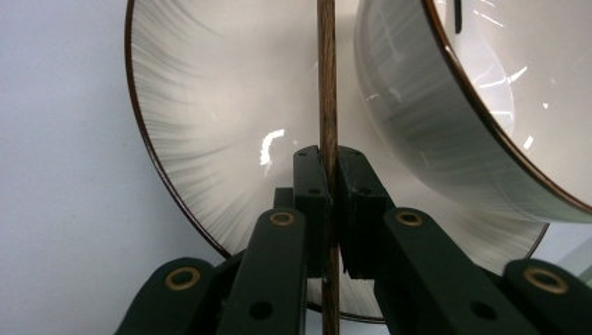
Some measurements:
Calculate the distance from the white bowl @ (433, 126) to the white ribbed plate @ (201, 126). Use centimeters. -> I'd say 7.4cm.
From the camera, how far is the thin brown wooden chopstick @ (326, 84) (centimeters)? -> Looks like 9.5cm.
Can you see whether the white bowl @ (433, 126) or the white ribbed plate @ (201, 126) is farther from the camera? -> The white ribbed plate is the farther one.
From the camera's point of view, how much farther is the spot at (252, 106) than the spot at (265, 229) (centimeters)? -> 5.0cm, approximately.
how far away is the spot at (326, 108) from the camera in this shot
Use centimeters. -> Around 9.5cm.
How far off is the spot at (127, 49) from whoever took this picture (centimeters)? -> 8.5cm.
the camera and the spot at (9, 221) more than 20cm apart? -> no
